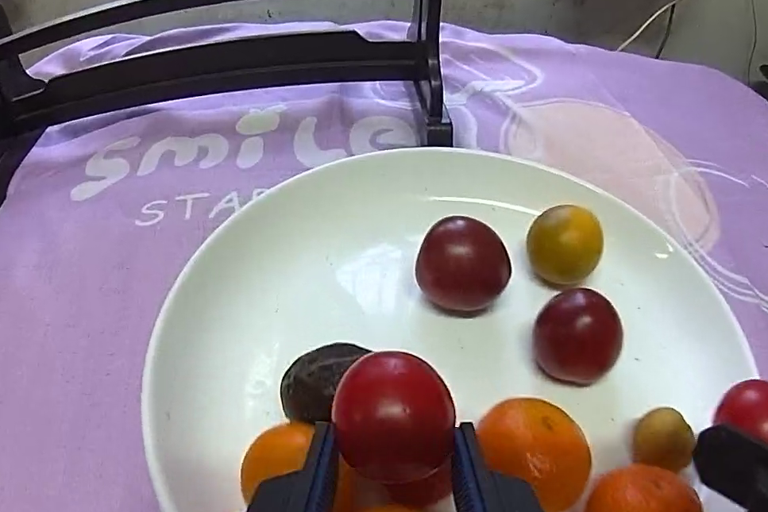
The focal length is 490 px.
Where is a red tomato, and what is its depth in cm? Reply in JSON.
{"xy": [392, 406], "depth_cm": 10.8}
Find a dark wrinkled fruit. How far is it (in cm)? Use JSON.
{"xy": [309, 385], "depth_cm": 15.9}
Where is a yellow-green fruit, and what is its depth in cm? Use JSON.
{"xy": [565, 238], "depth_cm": 21.5}
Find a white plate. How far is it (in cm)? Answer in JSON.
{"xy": [313, 263], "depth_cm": 23.0}
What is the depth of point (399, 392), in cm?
11.0
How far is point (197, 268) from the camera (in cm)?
19.7
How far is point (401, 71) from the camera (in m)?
0.32
